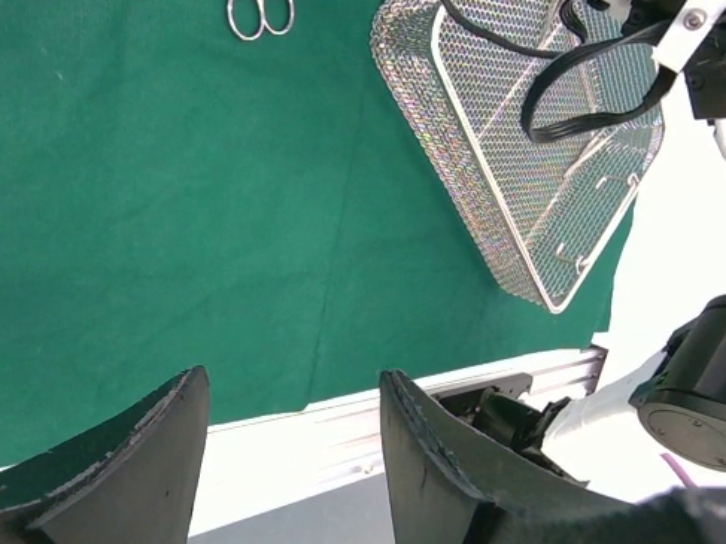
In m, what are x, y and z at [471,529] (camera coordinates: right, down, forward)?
(0.012, 0.028, 0.064)

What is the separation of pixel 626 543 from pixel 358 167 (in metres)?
0.424

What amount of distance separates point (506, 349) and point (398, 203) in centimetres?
28.1

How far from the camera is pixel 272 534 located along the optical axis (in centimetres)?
50.2

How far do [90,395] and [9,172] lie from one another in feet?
0.466

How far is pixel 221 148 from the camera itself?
36.7cm

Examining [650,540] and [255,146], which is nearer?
[650,540]

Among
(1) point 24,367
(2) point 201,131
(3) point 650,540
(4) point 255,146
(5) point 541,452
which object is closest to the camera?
(3) point 650,540

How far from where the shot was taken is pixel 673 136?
828 millimetres

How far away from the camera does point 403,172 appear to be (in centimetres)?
48.7

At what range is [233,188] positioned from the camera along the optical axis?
1.250ft

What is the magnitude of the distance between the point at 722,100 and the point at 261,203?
265 millimetres

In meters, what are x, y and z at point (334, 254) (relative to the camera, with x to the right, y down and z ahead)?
(-0.023, -0.013, 0.458)

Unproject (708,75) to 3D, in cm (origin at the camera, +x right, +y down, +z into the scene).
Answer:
(11.9, -6.8, 21.6)

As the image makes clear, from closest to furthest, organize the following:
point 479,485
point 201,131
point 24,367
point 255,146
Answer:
point 479,485 → point 24,367 → point 201,131 → point 255,146

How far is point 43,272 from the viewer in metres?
0.310

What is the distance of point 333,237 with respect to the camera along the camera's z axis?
1.484 feet

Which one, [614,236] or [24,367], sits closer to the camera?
[24,367]

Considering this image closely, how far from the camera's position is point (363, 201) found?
46.5 cm

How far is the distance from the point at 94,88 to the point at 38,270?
10.2 cm

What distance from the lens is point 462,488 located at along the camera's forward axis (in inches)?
2.95

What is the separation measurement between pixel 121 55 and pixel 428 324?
1.187 ft

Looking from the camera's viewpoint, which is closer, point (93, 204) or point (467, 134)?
point (93, 204)
